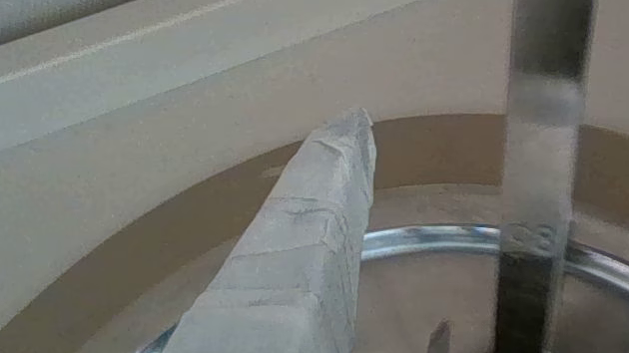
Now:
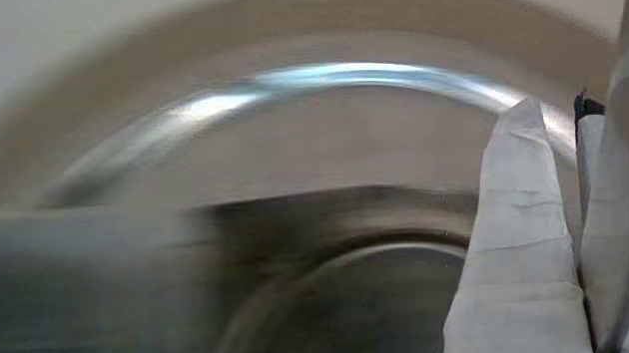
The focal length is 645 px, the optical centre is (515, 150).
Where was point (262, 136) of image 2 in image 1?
out of view
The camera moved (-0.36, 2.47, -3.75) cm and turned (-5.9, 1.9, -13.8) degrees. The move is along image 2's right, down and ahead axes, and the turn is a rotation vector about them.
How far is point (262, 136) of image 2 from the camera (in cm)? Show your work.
Same point in image 1: out of view, so can't triangulate
Depth ≈ 21.6 cm
